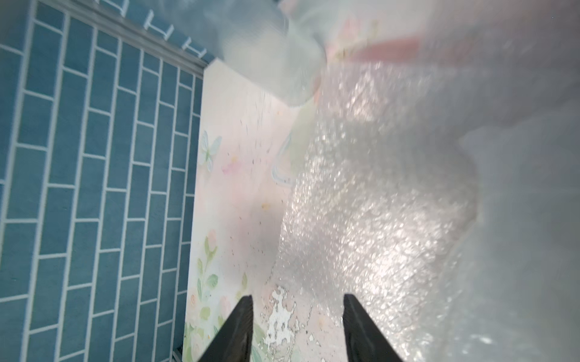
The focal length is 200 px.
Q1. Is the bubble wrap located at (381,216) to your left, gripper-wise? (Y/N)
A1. N

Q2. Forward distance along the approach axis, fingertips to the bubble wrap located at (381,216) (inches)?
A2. 4.4 in

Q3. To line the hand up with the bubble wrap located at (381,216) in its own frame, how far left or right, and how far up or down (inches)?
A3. right: 3.5 in, down: 1.2 in

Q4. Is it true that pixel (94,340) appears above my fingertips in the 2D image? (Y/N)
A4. N

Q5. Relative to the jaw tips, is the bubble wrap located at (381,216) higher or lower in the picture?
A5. higher

